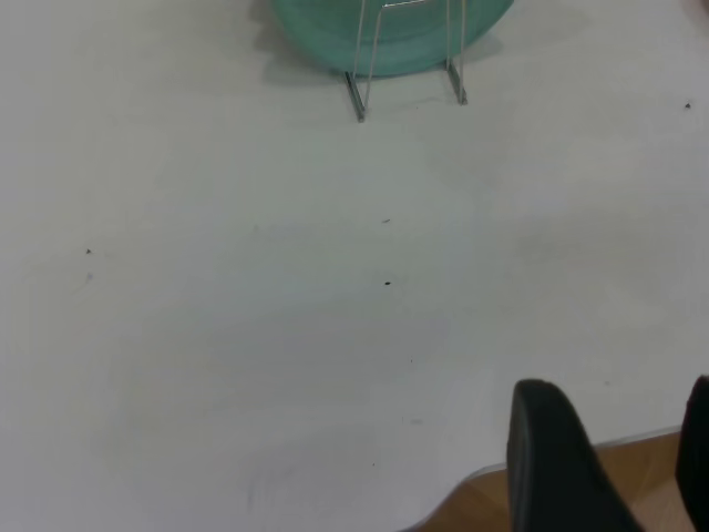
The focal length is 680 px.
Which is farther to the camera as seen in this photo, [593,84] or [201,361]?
[593,84]

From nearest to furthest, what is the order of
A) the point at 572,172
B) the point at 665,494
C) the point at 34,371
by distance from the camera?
the point at 665,494 → the point at 34,371 → the point at 572,172

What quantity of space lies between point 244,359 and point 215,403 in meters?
0.034

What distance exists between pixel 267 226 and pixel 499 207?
0.171m

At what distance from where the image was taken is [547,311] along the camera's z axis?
46.3 cm

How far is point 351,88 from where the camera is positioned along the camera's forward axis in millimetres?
555

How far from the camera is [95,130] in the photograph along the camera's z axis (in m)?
0.535

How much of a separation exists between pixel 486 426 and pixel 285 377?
0.132 meters

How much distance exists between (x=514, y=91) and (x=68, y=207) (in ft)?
1.174

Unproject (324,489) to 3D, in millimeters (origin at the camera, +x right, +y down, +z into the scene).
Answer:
(-23, 129, 409)

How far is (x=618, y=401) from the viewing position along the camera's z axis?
43.2 cm

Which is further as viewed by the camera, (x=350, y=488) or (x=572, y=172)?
(x=572, y=172)

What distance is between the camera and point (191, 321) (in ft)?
1.509

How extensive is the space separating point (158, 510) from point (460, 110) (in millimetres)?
365

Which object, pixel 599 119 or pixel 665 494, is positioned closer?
pixel 665 494

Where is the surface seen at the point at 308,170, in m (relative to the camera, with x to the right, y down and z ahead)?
(-0.041, -0.080, 0.518)

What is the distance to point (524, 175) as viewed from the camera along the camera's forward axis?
1.693 feet

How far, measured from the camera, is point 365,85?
55.7 cm

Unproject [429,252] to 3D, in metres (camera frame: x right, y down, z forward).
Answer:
(0.048, -0.016, 0.485)

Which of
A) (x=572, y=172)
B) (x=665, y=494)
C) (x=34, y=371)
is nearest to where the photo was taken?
(x=665, y=494)

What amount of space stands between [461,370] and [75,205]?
30.4cm

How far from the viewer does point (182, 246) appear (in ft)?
1.599

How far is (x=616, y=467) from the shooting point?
1.329 feet
